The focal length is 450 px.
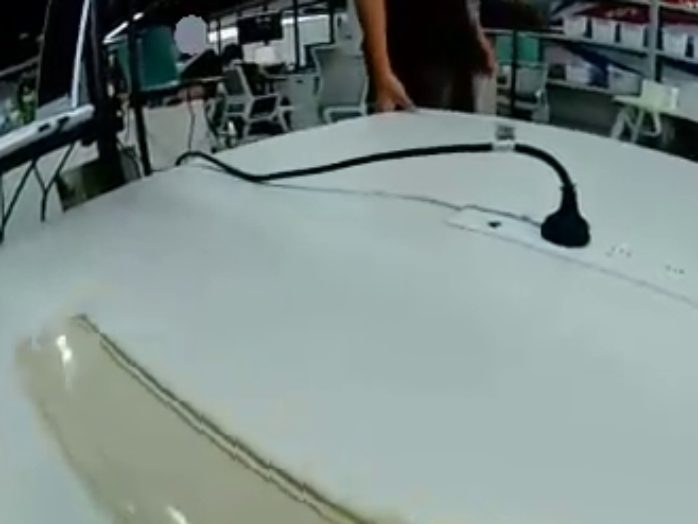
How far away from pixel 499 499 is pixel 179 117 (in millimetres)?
1949

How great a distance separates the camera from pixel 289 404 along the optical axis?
173 mm

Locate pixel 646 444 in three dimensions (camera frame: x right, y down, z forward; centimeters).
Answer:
(11.2, 6.6, 13.1)

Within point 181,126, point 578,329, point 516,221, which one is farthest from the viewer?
point 181,126

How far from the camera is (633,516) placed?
0.347 ft

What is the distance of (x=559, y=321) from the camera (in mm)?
209

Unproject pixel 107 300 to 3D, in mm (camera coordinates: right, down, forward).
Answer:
(-163, 20, 270)

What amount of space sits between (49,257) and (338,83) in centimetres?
281.3

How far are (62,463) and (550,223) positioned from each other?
0.32 meters

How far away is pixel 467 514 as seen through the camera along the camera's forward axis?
12.0 centimetres

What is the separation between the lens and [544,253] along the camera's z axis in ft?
0.92

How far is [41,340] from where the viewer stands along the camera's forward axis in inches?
9.19

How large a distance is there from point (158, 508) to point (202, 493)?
0.70 inches

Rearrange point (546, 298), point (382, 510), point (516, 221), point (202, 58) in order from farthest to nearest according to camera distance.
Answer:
1. point (202, 58)
2. point (516, 221)
3. point (546, 298)
4. point (382, 510)

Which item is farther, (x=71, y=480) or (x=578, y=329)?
(x=578, y=329)

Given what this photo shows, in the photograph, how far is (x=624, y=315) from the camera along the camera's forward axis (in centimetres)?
20.9

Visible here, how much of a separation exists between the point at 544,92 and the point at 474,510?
494.1cm

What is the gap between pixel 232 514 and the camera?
0.13 m

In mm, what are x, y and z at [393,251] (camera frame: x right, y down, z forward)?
(29, -7, 295)

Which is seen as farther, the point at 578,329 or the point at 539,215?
the point at 539,215

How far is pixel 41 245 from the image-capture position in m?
0.40

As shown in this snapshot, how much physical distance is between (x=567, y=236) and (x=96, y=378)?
30.3 cm

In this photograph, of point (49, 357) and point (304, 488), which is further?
point (49, 357)
